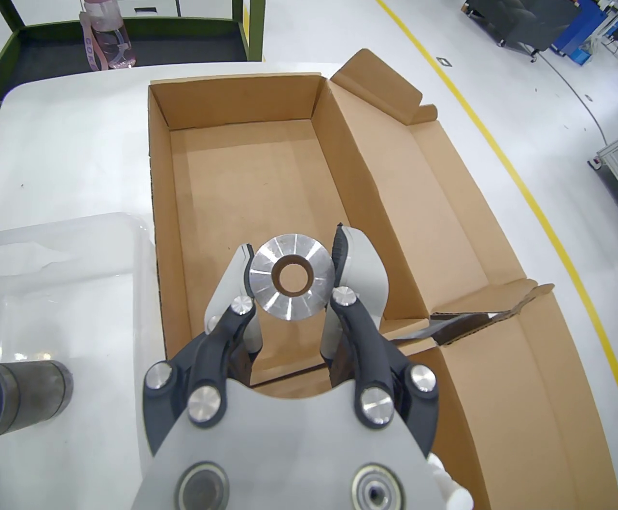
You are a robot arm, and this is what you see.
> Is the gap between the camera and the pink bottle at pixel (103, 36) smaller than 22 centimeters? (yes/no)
No
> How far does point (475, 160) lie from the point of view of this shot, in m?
1.325 meters
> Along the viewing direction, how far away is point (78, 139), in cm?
28.7 centimeters
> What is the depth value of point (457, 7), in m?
2.436 meters
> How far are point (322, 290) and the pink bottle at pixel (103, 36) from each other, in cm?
84.1 centimeters
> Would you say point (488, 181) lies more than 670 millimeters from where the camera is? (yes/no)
Yes
